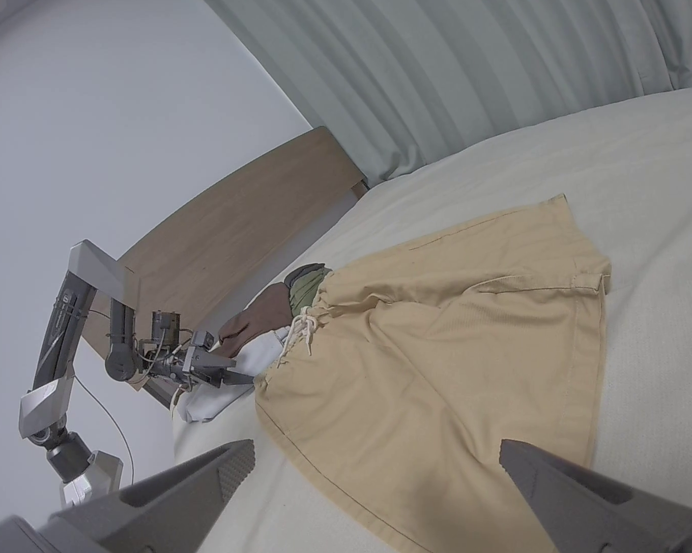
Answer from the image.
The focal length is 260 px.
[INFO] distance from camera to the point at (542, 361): 15.9 cm
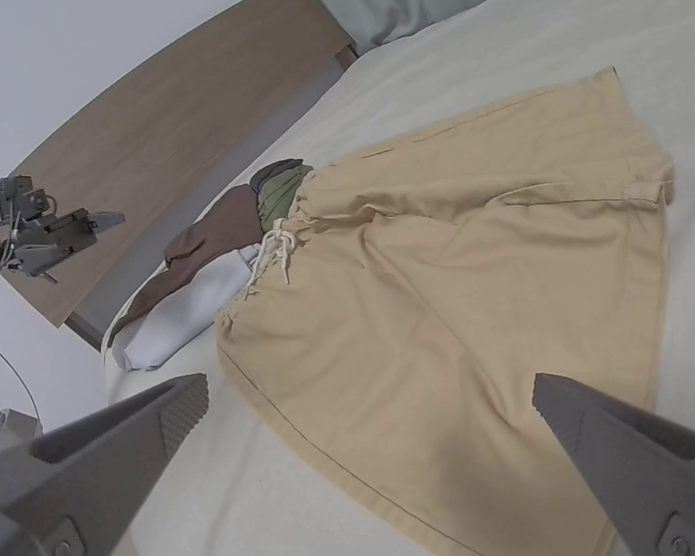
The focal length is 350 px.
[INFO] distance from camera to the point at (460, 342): 22.5 cm
